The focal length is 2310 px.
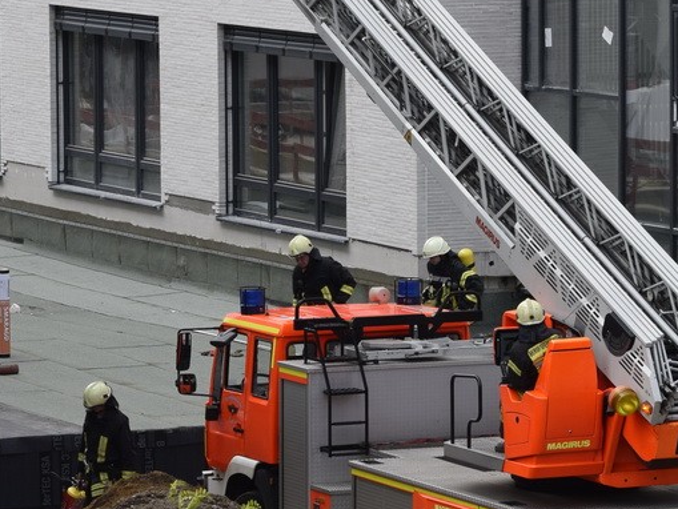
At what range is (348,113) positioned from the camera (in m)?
29.6

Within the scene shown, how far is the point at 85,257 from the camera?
34.1m

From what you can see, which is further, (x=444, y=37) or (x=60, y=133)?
(x=60, y=133)

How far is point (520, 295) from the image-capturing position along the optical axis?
2634 centimetres

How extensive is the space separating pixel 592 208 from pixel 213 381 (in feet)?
11.3

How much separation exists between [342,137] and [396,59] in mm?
12928

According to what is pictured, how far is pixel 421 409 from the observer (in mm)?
16678

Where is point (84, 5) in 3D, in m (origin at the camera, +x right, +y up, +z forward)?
(-3.73, 3.65, 33.81)

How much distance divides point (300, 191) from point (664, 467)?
16.5 meters

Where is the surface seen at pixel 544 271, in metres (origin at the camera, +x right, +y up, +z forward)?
(1.37, -0.11, 15.61)

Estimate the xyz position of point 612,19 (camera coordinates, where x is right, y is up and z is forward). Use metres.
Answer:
(3.23, 2.79, 27.61)

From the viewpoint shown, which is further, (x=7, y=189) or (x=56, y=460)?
(x=7, y=189)

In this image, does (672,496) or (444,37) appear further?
(444,37)

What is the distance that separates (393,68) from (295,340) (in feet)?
7.89

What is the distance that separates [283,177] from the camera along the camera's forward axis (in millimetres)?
31289

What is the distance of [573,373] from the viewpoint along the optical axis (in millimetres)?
14693

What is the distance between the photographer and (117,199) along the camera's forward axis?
1321 inches

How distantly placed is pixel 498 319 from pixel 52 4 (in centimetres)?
974

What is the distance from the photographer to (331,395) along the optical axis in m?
16.3

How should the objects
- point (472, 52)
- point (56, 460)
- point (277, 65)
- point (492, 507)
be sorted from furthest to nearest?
point (277, 65)
point (56, 460)
point (472, 52)
point (492, 507)

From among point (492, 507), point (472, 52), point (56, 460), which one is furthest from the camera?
point (56, 460)

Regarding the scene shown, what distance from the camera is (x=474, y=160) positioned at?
1676 centimetres

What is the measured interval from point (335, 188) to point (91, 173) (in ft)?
18.3
